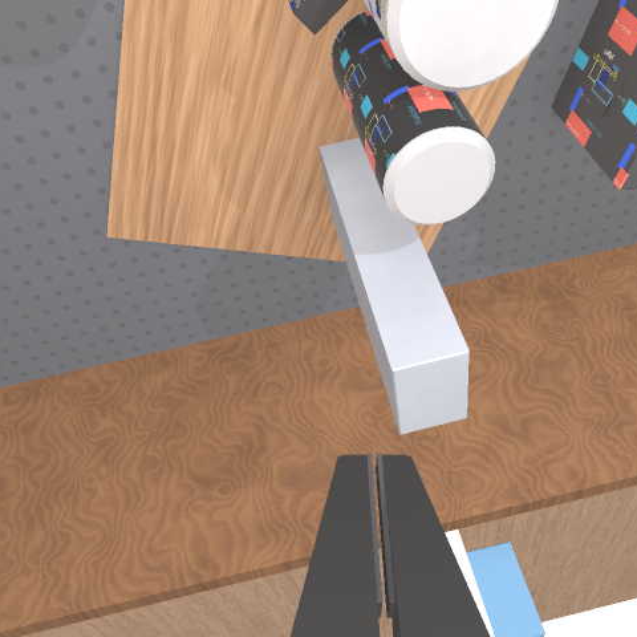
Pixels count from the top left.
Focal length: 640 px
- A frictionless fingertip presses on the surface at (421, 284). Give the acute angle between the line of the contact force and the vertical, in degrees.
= 90
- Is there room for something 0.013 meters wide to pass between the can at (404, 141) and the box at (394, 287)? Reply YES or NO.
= YES
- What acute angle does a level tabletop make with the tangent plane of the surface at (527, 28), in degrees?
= 0
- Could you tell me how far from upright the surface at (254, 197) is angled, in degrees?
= 90
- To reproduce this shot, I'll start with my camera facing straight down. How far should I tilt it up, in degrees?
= 48
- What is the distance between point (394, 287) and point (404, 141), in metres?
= 0.079
